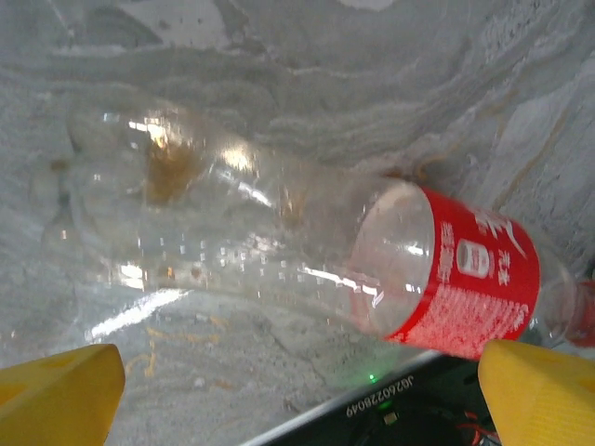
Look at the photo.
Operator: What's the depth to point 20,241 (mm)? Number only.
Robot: 152
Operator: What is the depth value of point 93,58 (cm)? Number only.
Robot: 13.2
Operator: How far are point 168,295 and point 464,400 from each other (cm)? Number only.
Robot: 18.4
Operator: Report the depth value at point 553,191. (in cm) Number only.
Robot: 18.3
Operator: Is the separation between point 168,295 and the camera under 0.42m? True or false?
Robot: true
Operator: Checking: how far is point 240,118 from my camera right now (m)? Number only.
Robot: 0.148
